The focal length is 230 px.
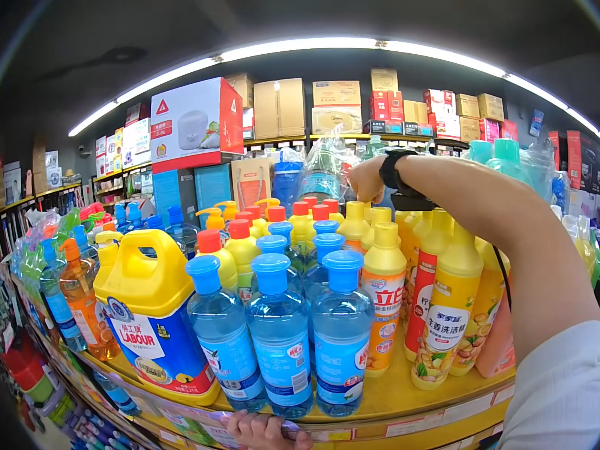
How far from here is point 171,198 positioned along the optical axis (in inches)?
24.00

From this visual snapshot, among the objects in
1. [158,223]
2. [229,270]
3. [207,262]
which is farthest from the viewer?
[158,223]

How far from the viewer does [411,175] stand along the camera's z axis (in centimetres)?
23.7

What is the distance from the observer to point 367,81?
194.8 centimetres

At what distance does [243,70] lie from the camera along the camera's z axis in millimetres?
1763

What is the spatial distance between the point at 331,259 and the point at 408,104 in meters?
2.593

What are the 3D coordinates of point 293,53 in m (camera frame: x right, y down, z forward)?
(-0.084, -1.498, 1.598)

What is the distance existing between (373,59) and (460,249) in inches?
88.93

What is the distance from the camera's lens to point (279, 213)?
1.244 ft

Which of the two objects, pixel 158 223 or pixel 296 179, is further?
pixel 296 179

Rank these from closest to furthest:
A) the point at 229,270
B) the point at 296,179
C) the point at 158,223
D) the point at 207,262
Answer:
the point at 207,262 → the point at 229,270 → the point at 158,223 → the point at 296,179

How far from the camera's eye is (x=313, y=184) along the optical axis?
585 mm

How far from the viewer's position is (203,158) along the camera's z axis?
0.614 m

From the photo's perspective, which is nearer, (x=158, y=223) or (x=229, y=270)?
(x=229, y=270)

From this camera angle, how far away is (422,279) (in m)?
0.275

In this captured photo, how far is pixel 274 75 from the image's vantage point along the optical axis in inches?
72.53

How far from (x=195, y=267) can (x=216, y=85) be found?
2.004 feet

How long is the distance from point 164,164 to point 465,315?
32.37 inches

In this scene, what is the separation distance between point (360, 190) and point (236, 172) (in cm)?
45.1

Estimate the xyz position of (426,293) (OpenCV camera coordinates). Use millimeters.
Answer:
(170, 92, 266)

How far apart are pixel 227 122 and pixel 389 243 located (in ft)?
2.106

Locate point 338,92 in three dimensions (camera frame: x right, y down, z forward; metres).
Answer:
(0.356, -1.291, 1.947)
